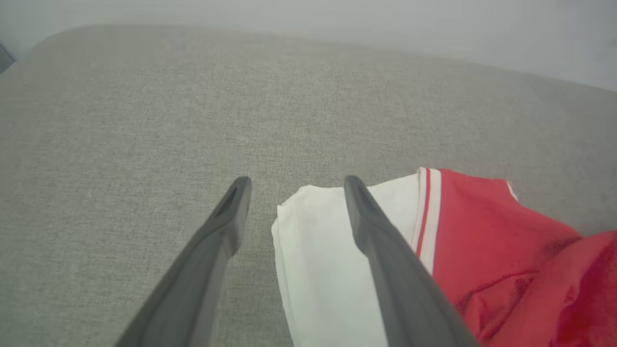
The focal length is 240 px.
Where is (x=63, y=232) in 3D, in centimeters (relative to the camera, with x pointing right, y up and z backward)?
(-17.5, -4.8, -16.2)

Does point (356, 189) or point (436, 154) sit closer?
point (356, 189)

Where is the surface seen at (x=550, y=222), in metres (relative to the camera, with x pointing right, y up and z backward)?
(0.200, -0.047, -0.183)

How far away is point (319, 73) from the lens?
0.927 feet

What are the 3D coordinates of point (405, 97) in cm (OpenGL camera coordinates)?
(11.5, 8.0, -27.3)

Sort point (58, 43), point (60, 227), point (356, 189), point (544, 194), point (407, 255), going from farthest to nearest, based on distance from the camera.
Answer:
1. point (58, 43)
2. point (544, 194)
3. point (60, 227)
4. point (356, 189)
5. point (407, 255)

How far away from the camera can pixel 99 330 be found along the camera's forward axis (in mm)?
137

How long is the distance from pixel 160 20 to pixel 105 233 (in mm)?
471

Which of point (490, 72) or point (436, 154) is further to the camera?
point (490, 72)

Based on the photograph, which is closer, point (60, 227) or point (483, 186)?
point (60, 227)

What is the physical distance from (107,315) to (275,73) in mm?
259

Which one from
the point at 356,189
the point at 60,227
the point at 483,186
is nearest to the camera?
the point at 356,189

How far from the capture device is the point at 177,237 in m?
0.17

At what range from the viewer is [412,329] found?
52mm

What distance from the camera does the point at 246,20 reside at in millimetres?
478

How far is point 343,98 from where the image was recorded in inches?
10.28

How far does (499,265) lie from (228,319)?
20.2 cm

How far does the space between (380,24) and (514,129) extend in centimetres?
34.5

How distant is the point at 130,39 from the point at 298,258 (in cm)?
34.1

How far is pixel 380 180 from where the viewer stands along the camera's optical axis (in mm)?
208

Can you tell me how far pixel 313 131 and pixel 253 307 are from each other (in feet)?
0.50

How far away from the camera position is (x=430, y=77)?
0.994 feet

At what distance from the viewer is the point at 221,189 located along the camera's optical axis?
0.621ft
